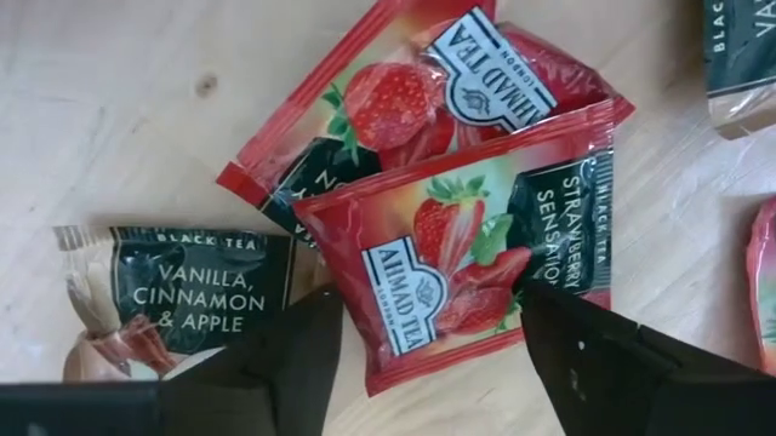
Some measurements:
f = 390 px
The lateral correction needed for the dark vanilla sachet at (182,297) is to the left.
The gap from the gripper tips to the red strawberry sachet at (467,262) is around 2.0 cm.
